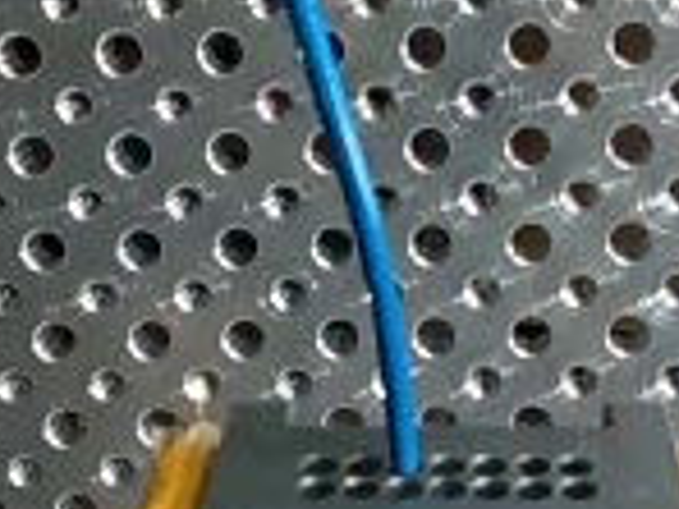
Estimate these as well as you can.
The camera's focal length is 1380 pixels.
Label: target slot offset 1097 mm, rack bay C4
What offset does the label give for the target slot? 1097 mm
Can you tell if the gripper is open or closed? No, the photo doesn't clearly show whether the gripper is open or closed.
Camera-to-spot at (259,337) range? Answer in a sentence. The range from the camera to the spot at (259,337) is 29.5 cm.
Distance of the spot at (552,465) from the lens? Answer in a sentence. The spot at (552,465) appears at a camera distance of 11.7 cm.
What depth does the camera see the spot at (227,286) at? Answer in a sentence. Measured from the camera, the spot at (227,286) is 28.8 cm away.
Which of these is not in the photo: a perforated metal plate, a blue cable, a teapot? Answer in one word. Teapot
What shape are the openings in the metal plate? Round holes
Let me know the depth of the dark connector at (451,502). Answer in a sentence. As far as I can tell, the dark connector at (451,502) is 11.2 cm from the camera.
